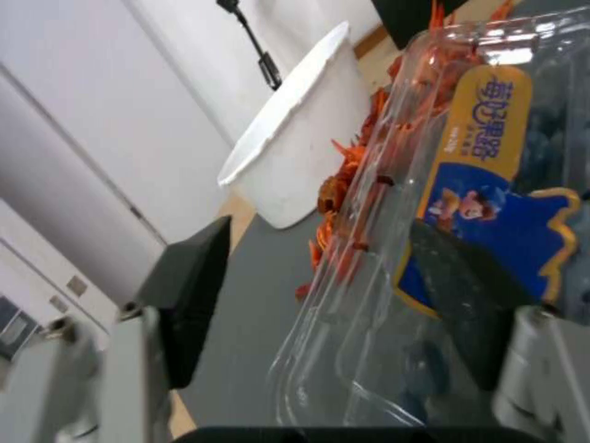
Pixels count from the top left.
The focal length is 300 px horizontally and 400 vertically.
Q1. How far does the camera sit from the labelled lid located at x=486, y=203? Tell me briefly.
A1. Maybe 0.149 m.

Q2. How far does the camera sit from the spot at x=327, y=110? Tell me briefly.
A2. Maybe 0.317 m.

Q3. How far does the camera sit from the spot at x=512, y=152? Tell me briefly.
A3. Maybe 0.155 m.

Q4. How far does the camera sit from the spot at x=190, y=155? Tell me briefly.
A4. Maybe 1.178 m.

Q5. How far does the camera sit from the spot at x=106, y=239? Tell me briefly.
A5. Maybe 1.036 m.

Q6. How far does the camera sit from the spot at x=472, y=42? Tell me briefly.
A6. Maybe 0.272 m.

